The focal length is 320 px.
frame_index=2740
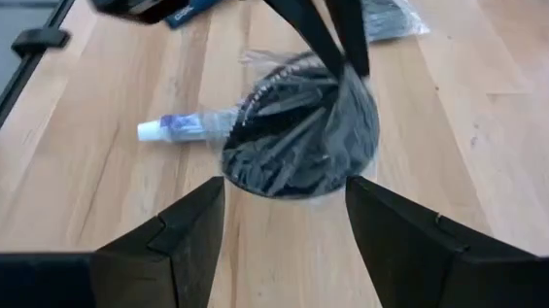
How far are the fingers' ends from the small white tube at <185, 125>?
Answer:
17.3 centimeters
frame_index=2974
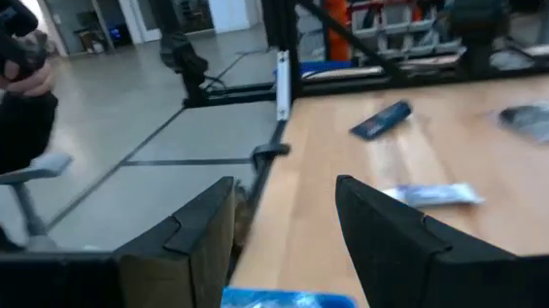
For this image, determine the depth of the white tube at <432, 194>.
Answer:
33.0 centimeters
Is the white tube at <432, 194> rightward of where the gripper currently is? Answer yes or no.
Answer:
yes
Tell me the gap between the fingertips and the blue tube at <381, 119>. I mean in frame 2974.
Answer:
44.3 centimeters
